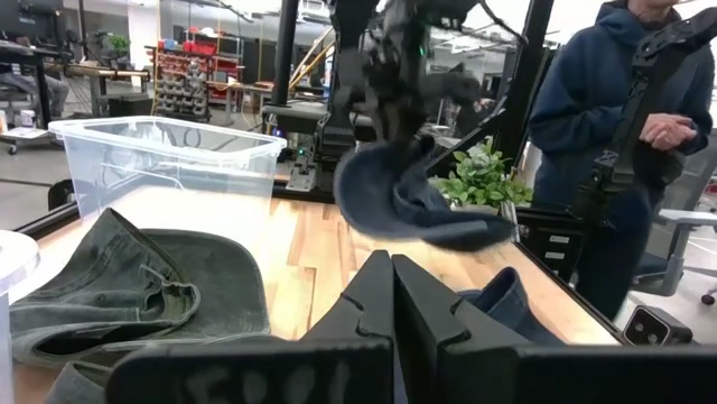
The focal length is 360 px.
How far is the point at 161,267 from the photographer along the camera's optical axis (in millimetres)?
410

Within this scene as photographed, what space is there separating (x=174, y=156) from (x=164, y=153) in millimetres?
15

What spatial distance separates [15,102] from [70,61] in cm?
59.8

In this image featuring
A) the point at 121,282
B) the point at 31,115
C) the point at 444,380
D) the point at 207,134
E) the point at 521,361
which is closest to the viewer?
the point at 521,361

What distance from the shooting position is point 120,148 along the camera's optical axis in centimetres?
43.3

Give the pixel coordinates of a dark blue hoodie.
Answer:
(611, 125)

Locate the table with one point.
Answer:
(319, 253)

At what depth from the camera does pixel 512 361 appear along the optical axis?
0.132 feet

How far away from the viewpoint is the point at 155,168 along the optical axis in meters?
0.43

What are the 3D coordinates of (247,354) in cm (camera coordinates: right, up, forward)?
(-1.1, -1.4, 3.5)

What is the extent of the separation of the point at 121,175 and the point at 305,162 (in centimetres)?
40.5

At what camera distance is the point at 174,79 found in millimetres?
3400

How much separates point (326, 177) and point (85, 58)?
4080mm

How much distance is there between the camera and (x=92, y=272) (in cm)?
41.5

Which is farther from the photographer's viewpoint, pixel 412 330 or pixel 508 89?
pixel 508 89

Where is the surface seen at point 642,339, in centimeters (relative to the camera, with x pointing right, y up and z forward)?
(29.8, -14.2, 38.1)

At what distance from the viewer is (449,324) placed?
0.07m

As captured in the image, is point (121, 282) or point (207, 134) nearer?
point (121, 282)

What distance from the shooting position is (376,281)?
84mm
